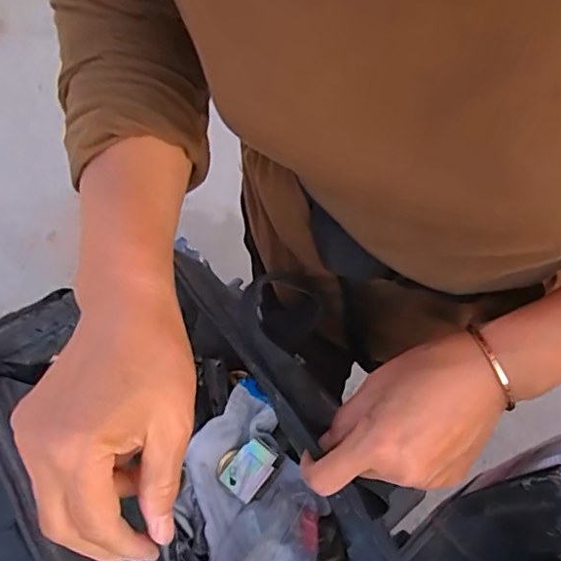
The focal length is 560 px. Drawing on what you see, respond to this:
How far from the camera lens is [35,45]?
6.146ft

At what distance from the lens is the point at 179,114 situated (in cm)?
36.6

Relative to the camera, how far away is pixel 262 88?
277mm

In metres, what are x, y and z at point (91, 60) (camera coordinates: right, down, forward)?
(-0.107, -0.121, 0.363)

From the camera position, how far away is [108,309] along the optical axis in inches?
11.46

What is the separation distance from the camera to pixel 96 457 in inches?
9.89

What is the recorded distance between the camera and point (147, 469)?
28.1 cm

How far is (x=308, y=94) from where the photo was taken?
26.1 centimetres

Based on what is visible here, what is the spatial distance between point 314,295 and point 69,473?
0.780 ft

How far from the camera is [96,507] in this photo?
254mm

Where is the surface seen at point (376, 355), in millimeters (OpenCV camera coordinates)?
(78, 65, 438)

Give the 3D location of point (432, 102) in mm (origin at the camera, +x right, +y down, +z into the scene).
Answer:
(60, -65, 225)

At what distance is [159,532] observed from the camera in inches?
11.04

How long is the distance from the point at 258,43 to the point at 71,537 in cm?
24.5
